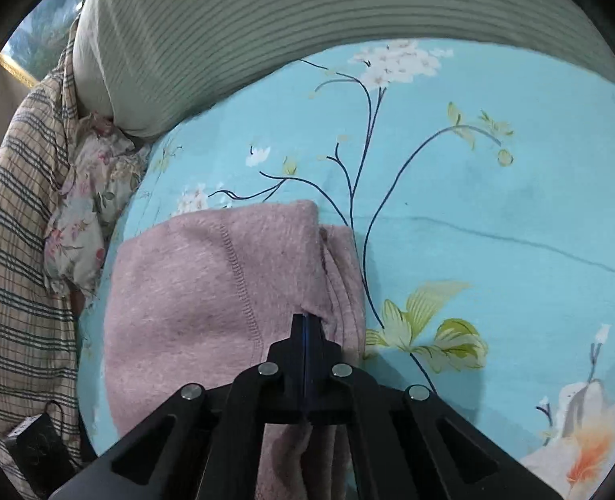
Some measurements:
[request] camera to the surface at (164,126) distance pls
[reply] 37.4 centimetres
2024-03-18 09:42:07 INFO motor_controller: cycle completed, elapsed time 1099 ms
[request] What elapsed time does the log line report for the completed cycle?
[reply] 1099 ms
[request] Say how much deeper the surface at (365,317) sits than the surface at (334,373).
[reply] 4.2 centimetres
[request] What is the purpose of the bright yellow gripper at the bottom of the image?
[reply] The gripper is black rather than yellow, and it appears positioned to handle the folded cloth.
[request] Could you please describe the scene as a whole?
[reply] A folded, dusty pink cloth item rests on a light blue sheet printed with branches, leaves and blossoms. A striped greenish-grey fabric item lies along the top, and plaid and floral fabrics are visible on the left. A black gripper extends into view from the bottom.
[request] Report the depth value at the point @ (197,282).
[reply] 13.4 centimetres
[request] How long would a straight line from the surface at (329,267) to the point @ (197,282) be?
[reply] 7.7 centimetres
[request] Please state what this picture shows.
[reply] The picture shows a folded, dusty pink fabric item lying on a light blue floral sheet, with a black gripper in the foreground.
